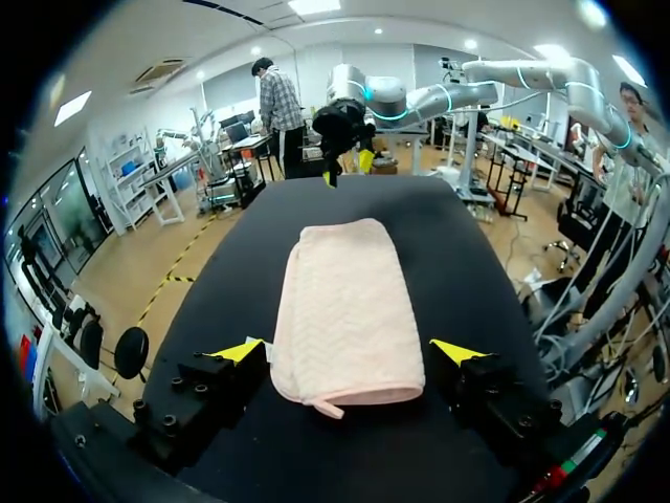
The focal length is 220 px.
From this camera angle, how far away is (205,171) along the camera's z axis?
219.5cm

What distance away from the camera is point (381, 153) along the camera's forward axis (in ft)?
7.815

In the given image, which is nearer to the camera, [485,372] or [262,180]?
[485,372]

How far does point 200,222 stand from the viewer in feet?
7.001

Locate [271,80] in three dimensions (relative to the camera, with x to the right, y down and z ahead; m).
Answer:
(-0.575, -1.427, 1.263)

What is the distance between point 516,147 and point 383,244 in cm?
220.6

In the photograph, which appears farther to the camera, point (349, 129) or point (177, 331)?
point (349, 129)

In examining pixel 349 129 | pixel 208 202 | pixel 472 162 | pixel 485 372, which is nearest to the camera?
pixel 485 372

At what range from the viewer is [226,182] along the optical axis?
2138 mm

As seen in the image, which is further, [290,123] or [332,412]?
[290,123]

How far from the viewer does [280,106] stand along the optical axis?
4.730ft

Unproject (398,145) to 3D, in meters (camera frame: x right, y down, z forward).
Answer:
(0.994, -2.100, 3.600)

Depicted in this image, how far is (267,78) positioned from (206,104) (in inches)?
154.20

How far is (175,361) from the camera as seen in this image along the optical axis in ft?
0.893

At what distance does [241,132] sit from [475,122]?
2.421m

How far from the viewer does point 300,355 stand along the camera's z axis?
0.263 meters

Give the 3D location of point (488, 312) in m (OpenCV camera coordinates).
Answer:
(0.246, 0.090, 0.314)

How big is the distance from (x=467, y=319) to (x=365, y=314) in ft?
0.562

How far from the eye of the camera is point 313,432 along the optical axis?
0.211 metres

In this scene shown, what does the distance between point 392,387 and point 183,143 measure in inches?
106.01

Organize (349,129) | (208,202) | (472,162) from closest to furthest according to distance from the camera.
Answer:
(349,129) < (472,162) < (208,202)

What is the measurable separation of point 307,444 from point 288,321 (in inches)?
7.50

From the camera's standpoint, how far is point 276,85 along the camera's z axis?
1310 mm
